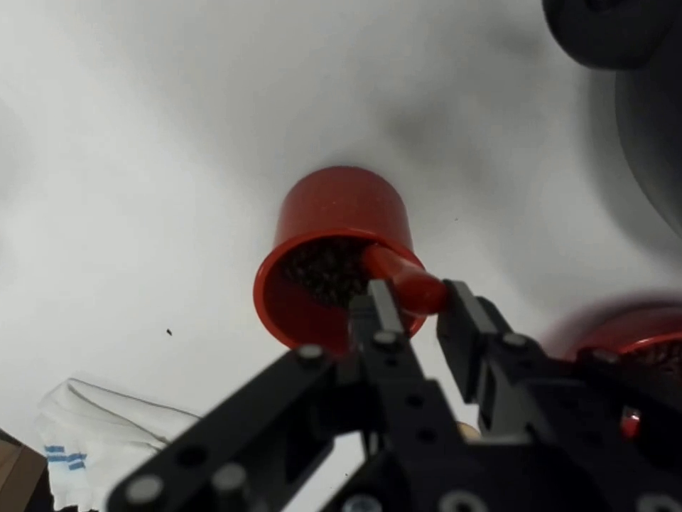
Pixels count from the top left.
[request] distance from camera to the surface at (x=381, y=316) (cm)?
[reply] 14.4 cm
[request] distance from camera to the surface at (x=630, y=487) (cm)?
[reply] 7.8 cm
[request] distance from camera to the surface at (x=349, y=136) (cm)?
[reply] 30.7 cm
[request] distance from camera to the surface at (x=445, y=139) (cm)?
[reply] 30.9 cm
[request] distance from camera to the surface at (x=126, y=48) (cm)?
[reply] 27.7 cm
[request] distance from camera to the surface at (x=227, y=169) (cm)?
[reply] 32.1 cm
